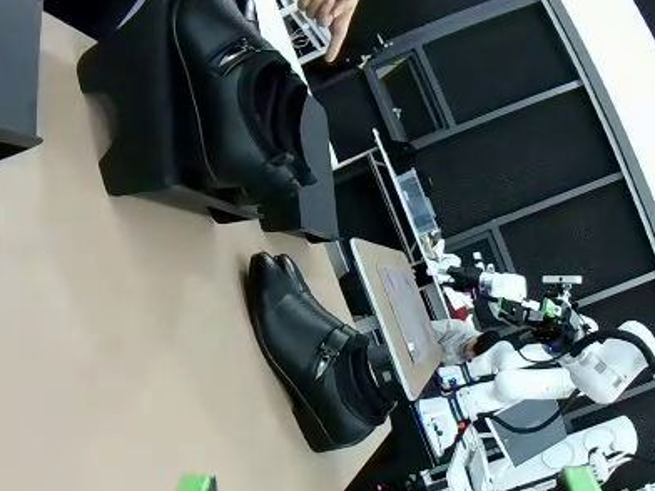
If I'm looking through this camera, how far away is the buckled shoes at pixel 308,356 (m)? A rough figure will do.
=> approx. 0.7 meters
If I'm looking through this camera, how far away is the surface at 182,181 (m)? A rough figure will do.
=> approx. 0.6 meters
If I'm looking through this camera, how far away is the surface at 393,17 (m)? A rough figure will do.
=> approx. 5.4 meters
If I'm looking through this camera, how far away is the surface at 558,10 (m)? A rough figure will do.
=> approx. 4.6 meters
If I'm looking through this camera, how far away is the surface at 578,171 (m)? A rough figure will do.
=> approx. 4.7 meters
